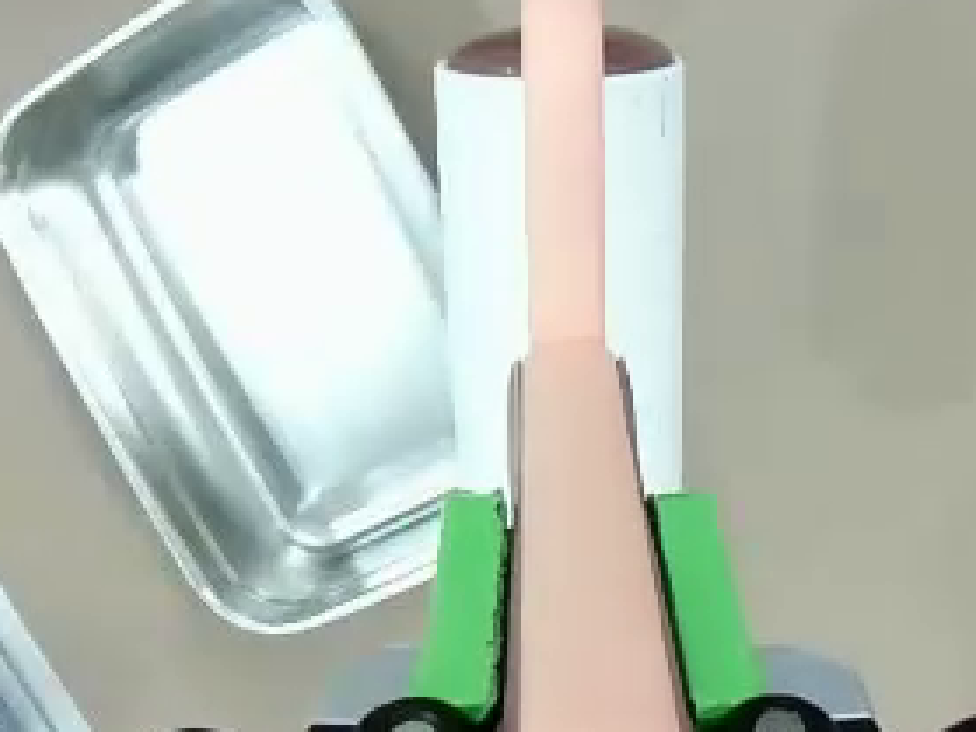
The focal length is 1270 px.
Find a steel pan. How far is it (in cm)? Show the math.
Position in the image: (239, 285)
Opposite edges: (119, 28), (413, 585)
Apparent size = √((413 − 119)² + (585 − 28)²) = 630 px
True size ≈ 18.6 cm
Distance from the camera = focal length × true size ÷ apparent size = 1270 × 18.6 ÷ 630 = 37.5 cm
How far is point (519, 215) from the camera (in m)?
0.20
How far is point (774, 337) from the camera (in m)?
0.40
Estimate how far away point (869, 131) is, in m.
0.39
